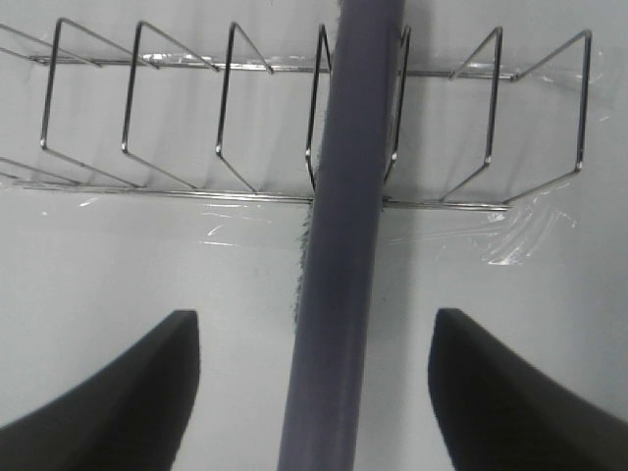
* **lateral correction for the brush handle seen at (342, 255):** right
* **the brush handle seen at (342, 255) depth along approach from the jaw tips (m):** 0.089
